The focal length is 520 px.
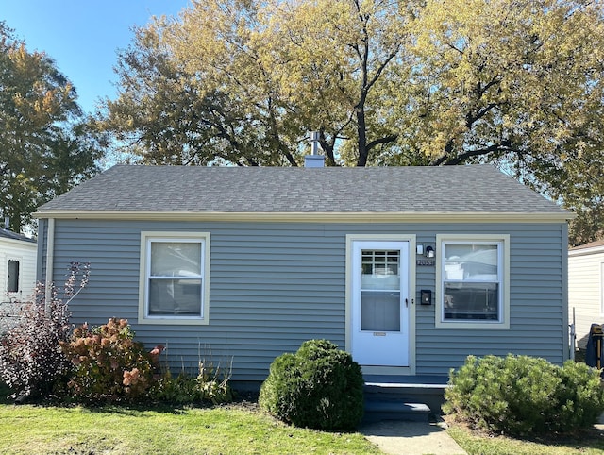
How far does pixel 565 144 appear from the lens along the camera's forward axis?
55.6 feet

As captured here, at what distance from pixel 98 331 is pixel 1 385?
1794mm

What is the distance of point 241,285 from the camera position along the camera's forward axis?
8.03m

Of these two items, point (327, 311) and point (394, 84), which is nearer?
point (327, 311)

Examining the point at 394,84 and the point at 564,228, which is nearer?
the point at 564,228

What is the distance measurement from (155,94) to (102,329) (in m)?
15.5

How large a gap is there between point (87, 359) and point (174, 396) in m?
1.25

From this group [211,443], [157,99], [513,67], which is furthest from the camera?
[157,99]

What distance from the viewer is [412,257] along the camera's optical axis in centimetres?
792

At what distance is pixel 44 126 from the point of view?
23875 mm

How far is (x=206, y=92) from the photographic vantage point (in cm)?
2062

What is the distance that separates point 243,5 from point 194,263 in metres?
17.0

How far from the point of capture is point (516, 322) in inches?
307

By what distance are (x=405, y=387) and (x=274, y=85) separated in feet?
50.1

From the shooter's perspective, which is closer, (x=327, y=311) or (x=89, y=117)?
(x=327, y=311)

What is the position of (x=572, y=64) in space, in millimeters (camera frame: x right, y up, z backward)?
(8519, 5129, -16438)

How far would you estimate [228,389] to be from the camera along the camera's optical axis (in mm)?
7371

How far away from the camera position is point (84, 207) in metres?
8.10

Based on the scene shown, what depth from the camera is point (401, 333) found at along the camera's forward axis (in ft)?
25.9

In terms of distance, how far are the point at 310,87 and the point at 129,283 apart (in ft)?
42.9

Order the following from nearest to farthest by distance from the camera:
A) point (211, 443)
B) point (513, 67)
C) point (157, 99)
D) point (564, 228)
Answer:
point (211, 443), point (564, 228), point (513, 67), point (157, 99)

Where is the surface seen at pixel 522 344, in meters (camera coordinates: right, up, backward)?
(3.29, -1.74, -7.79)

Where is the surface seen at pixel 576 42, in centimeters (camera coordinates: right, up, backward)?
(849, 571, -1616)
